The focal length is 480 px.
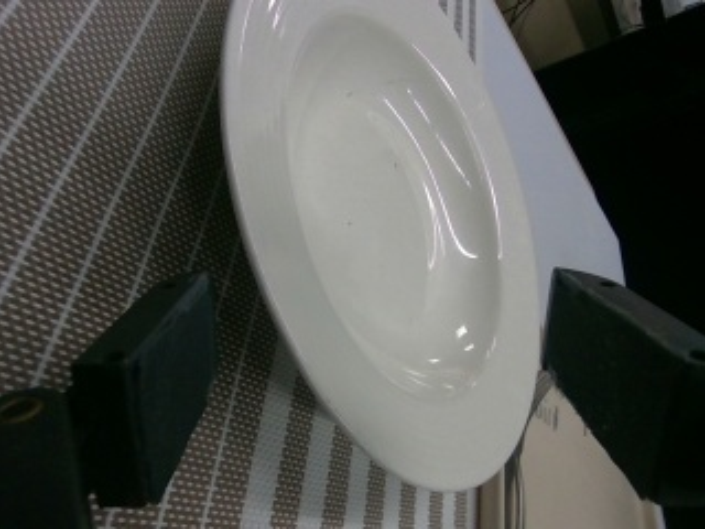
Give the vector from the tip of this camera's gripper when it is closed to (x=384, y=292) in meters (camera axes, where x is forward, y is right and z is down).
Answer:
(0.086, 0.006, 0.004)

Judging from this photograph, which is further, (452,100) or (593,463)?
(593,463)

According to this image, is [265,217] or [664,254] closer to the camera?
[265,217]

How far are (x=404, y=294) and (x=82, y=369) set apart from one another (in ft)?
0.519

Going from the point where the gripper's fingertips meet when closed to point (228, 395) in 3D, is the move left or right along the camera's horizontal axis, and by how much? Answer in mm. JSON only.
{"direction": "left", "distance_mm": 43}

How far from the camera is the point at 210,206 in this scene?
0.142 metres

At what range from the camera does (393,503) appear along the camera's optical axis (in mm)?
187

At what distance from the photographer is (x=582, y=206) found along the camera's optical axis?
61.7 cm

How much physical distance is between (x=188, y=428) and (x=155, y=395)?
1.5 centimetres

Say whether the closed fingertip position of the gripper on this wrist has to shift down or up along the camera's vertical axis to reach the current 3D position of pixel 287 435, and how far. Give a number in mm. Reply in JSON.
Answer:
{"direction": "down", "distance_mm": 46}

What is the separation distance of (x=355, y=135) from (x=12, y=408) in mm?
164

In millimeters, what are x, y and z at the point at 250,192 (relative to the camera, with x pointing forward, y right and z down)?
(108, -23, -16)

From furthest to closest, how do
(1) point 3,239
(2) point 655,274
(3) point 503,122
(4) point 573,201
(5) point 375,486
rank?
(2) point 655,274 > (4) point 573,201 > (3) point 503,122 > (5) point 375,486 > (1) point 3,239

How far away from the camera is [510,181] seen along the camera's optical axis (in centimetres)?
27.1

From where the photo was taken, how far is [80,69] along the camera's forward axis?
116mm

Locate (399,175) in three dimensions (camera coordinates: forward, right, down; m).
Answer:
(0.227, 0.022, -0.042)

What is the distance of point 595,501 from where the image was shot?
15.47 inches

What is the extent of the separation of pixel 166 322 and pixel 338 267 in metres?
0.107

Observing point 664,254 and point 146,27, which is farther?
point 664,254

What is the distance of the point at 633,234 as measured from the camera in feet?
4.110

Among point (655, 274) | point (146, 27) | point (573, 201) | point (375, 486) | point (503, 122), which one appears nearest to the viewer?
point (146, 27)

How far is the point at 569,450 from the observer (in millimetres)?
364

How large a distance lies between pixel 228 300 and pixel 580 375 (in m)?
0.095

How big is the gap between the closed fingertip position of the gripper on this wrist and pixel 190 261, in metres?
0.057

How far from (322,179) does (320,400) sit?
0.090 metres

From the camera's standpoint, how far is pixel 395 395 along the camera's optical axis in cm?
16.1

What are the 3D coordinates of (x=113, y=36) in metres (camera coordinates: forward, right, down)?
(0.125, -0.064, -0.061)
